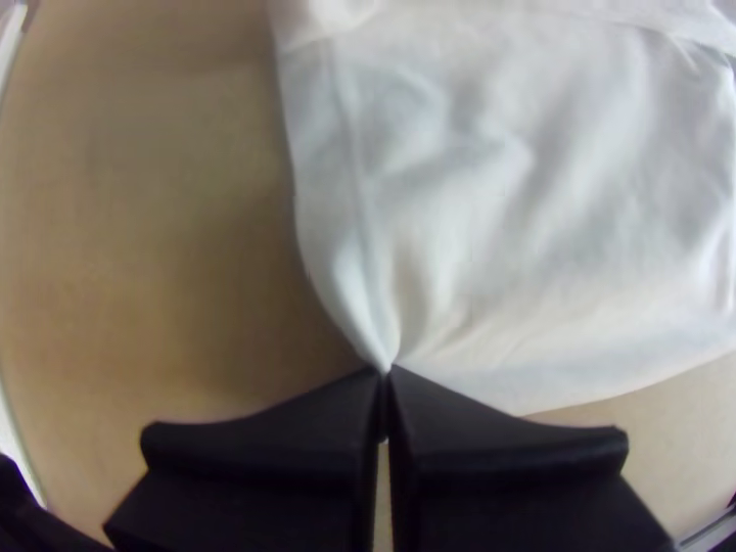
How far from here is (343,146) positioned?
122mm

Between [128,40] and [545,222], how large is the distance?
0.224 meters

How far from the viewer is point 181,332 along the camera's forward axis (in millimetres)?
123

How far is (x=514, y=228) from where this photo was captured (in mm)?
120

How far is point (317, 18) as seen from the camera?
0.402ft

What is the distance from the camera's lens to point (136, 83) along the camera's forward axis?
12.4 cm

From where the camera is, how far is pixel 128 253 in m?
0.124

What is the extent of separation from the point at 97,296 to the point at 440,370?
0.486 feet

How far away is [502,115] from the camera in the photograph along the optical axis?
0.401 feet

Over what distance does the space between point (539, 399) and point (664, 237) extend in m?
0.100

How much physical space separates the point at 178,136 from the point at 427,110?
4.00 inches

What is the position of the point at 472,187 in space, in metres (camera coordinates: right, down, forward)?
(0.038, -0.032, 0.121)

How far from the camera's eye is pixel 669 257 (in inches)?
4.77

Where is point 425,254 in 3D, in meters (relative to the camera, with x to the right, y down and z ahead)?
(0.019, -0.007, 0.114)

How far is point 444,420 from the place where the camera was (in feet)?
0.198

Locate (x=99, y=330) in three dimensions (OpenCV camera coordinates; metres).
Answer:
(-0.121, 0.024, 0.124)

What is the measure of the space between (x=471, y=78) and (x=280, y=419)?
0.136 m

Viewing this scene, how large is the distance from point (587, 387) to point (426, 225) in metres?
0.091
